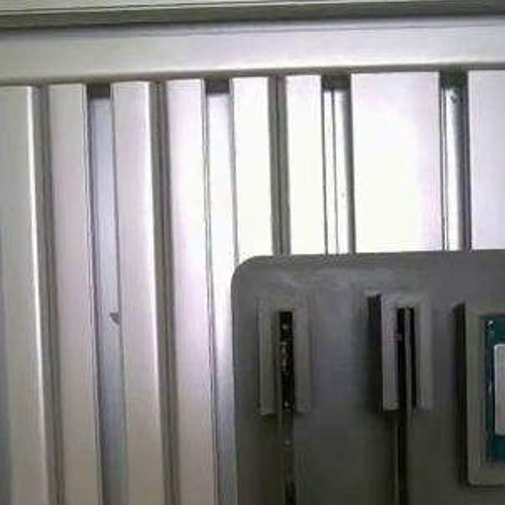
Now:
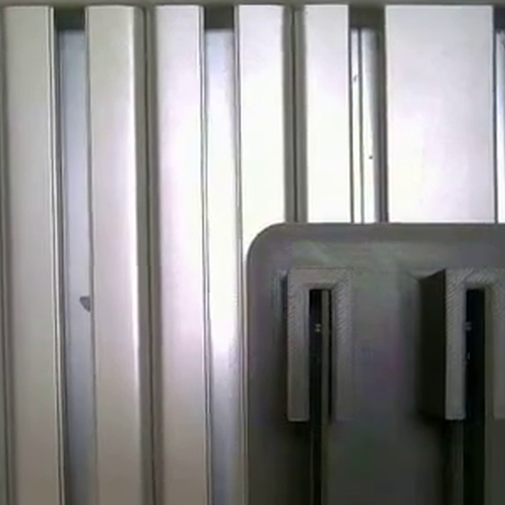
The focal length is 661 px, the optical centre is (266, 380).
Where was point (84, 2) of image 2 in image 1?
[110, 79]
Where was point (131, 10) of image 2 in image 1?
[147, 85]
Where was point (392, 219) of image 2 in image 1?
[357, 246]
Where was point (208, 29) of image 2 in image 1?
[209, 95]
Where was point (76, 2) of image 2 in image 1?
[104, 79]
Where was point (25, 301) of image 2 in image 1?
[68, 317]
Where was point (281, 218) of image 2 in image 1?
[268, 246]
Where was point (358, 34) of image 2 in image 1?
[332, 95]
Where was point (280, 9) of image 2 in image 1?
[266, 79]
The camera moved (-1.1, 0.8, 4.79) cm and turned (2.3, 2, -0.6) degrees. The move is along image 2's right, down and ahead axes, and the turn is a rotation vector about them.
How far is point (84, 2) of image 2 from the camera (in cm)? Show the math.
In image 1: (110, 79)
Lens distortion: too large to triangulate
Estimated depth ≈ 17.7 cm
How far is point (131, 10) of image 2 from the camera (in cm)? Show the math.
In image 1: (147, 85)
Lens distortion: small
With the camera's turn undone = (147, 85) rotated by (-2.3, -2, 0.6) degrees = (128, 113)
Shift in y = 113 - 10 = 103 px
Pixels from centre = 113 - 380 = -267 px
Depth = (focal length × move down - pixels from centre × move ahead) / shift = (661 × 0.8 - (-267) × 4.79) / 103 = (528.8 - (-1278.93)) / 103 = 1807.73 / 103 = 17.6 cm
